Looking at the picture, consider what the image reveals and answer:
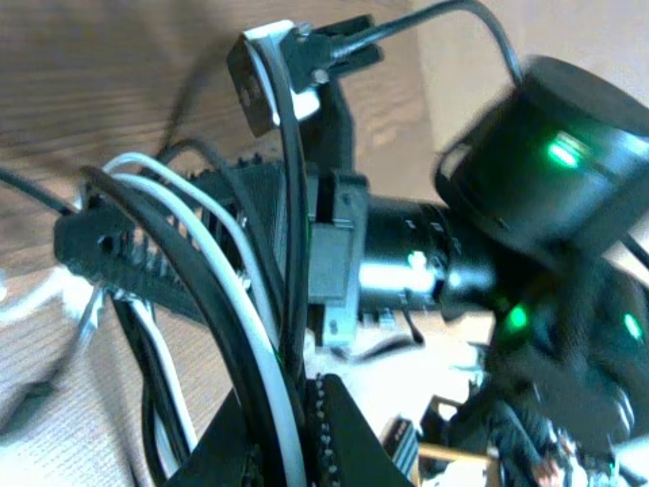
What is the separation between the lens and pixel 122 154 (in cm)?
28.5

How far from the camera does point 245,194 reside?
148 millimetres

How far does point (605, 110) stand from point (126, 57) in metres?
0.280

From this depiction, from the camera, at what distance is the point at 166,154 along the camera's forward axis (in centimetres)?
31.5

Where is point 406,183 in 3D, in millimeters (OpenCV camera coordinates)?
(131, -98, 727)

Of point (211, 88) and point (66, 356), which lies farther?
point (211, 88)

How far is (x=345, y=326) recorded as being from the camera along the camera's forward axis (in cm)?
16.3

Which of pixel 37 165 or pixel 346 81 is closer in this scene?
pixel 37 165

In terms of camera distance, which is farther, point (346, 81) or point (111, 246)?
point (346, 81)

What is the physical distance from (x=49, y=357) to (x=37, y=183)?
0.330 ft

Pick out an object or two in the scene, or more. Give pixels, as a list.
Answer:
- white cord (260,337)

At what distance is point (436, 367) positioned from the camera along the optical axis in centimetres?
82.0

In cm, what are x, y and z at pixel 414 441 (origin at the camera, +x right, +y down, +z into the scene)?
(13.2, 29.3, 65.9)

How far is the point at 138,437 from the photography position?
28.9 cm

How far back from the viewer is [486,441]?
1.868 metres

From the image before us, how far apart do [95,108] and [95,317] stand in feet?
0.436

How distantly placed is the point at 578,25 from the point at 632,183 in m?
0.667

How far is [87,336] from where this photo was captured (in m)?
0.261
